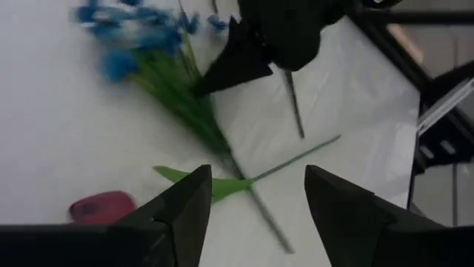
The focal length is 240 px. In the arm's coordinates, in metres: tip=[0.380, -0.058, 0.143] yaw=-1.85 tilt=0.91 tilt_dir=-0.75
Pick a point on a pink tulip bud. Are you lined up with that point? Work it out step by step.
Pink tulip bud: at (101, 205)
Where the gripper would land if lowered straight down: (174, 211)
Offset right in the image ≈ -0.060 m
Offset up in the image ≈ -0.001 m
Image right, in the arm's axes = (cos(yaw), sin(yaw)) = (cos(-1.85), sin(-1.85)) = (-0.276, -0.961)
Image up, in the arm's axes = (-sin(yaw), cos(yaw)) = (0.961, -0.276)
Move = offset right × image right + offset up × image up = -0.060 × (-0.276, -0.961) + (-0.001) × (0.961, -0.276) = (0.016, 0.058) m
Goal = tip + move = (0.380, -0.058) + (0.016, 0.058) = (0.396, 0.000) m
Length of the move = √(0.016² + 0.058²) = 0.060 m
Lined up (within 0.02 m)? 0.060 ≥ 0.02, so no
